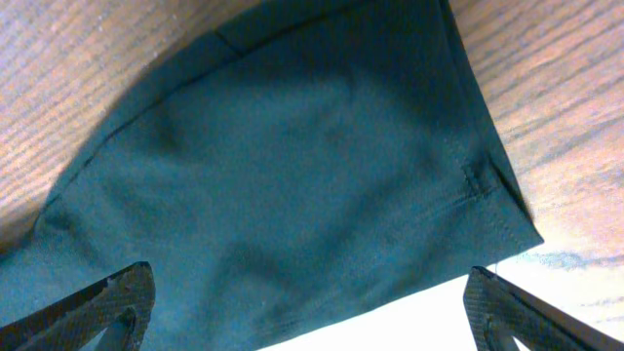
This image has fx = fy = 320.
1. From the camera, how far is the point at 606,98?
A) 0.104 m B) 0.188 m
A
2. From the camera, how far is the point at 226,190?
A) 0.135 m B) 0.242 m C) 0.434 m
A
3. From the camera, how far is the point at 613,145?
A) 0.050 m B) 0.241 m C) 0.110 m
C
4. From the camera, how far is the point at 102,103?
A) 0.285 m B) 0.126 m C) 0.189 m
B
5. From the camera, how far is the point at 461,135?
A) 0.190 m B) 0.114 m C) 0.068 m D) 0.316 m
B
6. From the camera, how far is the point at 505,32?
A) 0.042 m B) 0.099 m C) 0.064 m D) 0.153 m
B
